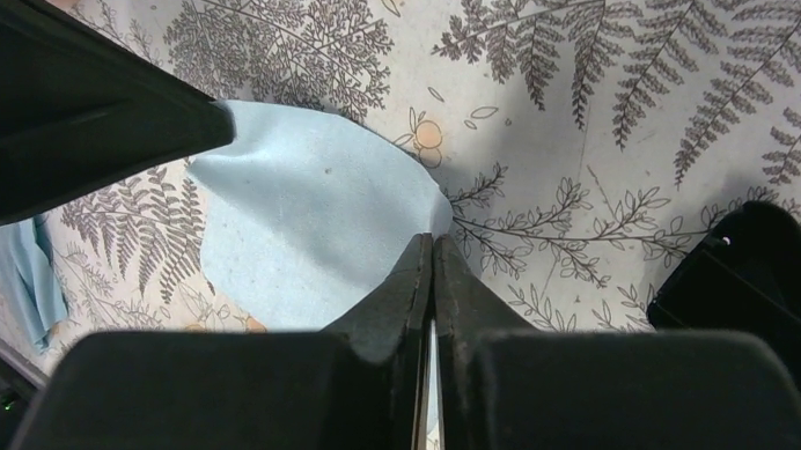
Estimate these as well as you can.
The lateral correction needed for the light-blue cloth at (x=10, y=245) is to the left.
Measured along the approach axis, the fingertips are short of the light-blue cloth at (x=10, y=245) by 10.3 centimeters.
